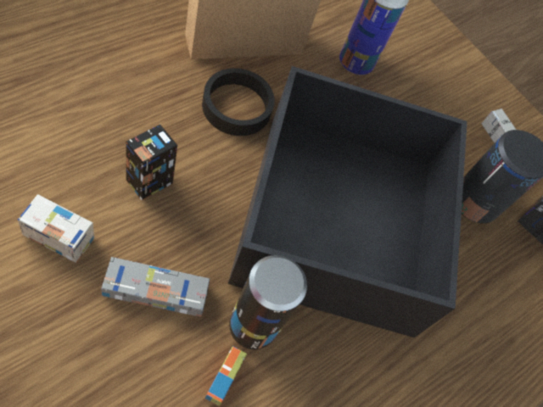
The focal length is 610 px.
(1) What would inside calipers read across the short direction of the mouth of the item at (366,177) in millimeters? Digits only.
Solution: 207
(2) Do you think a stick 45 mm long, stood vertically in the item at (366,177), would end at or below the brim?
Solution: Yes.
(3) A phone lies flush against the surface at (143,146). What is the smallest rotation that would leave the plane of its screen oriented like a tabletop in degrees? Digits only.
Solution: 0
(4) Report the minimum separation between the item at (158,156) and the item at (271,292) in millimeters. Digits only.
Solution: 166
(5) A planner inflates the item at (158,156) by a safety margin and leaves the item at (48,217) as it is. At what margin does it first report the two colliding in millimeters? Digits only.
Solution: 69
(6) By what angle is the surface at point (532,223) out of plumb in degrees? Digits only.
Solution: 0
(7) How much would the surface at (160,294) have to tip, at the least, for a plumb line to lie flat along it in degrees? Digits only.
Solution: 90
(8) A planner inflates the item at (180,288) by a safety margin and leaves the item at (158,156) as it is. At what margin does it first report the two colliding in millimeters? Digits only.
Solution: 84
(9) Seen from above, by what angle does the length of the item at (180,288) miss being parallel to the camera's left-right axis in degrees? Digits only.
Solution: 9
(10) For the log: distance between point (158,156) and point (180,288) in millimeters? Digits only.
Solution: 141
